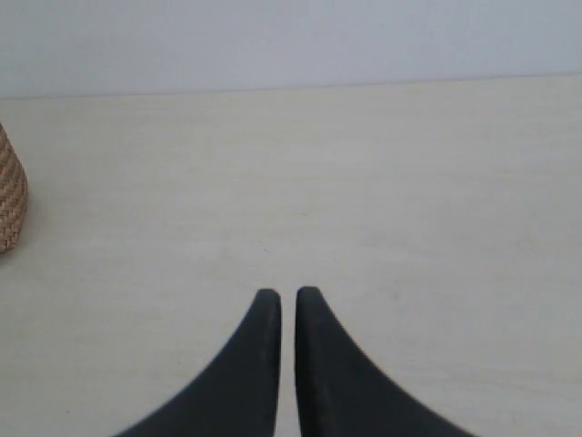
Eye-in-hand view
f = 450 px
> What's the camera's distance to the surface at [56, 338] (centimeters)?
34.3 cm
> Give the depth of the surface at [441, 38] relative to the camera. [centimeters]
59.8 cm
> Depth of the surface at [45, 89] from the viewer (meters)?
0.747 m
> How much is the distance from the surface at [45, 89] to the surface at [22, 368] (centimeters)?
56.1 cm
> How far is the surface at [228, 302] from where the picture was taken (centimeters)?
35.2 cm
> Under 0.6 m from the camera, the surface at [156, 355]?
yes
